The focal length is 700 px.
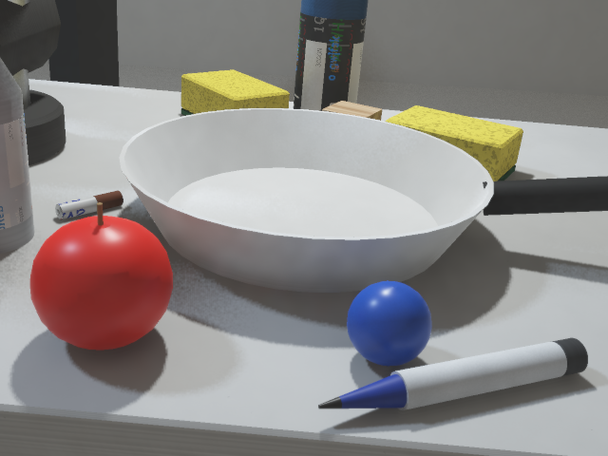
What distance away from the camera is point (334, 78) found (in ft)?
2.091

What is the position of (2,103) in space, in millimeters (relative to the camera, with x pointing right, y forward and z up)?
(-162, 373, 67)

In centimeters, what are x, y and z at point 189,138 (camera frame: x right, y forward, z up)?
(-8.5, 52.2, 6.7)

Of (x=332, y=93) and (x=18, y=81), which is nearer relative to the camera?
(x=18, y=81)

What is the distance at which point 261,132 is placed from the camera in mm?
557

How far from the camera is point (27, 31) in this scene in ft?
1.670

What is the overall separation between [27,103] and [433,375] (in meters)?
0.399

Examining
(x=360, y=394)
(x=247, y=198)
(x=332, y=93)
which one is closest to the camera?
(x=360, y=394)

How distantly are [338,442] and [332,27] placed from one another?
1.390 feet

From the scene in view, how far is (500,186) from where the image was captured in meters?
0.443

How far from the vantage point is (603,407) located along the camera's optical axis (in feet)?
1.050

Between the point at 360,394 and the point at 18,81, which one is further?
the point at 18,81

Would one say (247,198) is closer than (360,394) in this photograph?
No

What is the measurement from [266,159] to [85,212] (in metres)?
0.157

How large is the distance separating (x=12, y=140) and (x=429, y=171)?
0.286 metres

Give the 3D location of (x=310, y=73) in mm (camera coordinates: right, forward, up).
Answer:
(6, 641, 141)

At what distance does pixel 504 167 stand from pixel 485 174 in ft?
0.394

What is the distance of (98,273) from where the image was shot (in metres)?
0.295

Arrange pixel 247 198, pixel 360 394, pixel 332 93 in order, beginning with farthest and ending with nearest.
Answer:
pixel 332 93
pixel 247 198
pixel 360 394

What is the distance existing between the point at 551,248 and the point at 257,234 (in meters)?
0.222

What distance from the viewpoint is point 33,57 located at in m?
0.533

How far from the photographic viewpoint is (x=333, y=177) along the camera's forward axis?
21.62 inches

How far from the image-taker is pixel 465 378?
308mm
